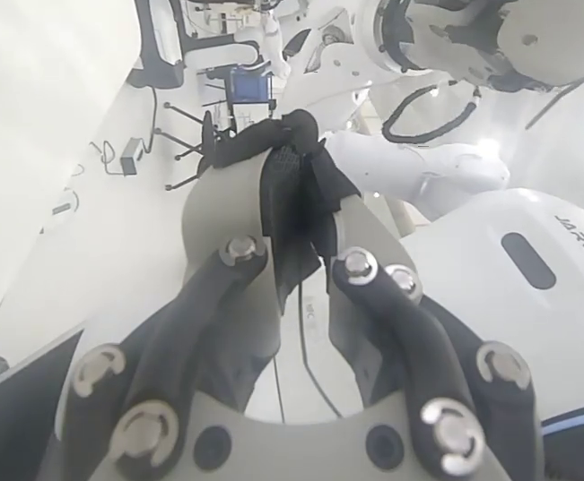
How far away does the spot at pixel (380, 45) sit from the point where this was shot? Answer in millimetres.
267 millimetres
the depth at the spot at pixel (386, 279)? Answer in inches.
3.5 inches
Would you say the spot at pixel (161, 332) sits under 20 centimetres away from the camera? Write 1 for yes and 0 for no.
1
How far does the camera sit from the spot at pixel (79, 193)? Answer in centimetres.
193.9 centimetres
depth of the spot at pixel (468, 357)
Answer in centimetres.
7.8 centimetres
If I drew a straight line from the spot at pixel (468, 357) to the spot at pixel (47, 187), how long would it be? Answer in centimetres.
44.2 centimetres
